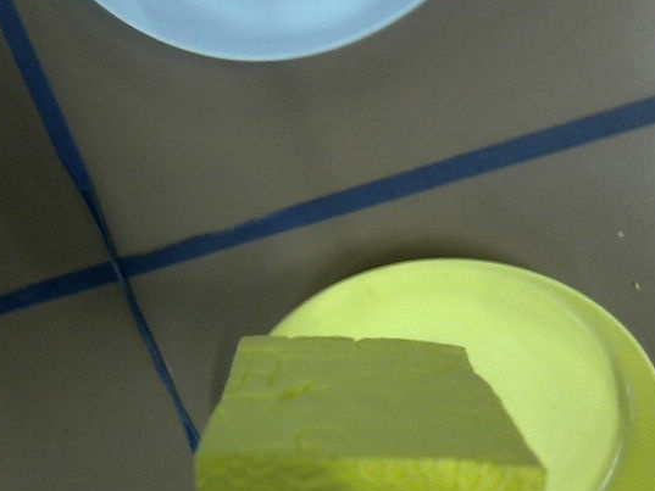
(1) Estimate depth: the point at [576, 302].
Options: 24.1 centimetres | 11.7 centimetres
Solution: 24.1 centimetres
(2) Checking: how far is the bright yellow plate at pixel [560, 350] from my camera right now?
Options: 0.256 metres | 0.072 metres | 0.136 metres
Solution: 0.256 metres
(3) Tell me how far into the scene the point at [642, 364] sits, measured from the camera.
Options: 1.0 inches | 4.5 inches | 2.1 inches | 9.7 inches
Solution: 9.7 inches
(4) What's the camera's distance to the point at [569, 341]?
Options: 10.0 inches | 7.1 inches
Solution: 10.0 inches
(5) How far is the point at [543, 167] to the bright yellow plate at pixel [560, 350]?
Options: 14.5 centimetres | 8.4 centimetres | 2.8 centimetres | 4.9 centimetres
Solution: 8.4 centimetres
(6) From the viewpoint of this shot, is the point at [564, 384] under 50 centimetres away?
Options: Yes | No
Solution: Yes
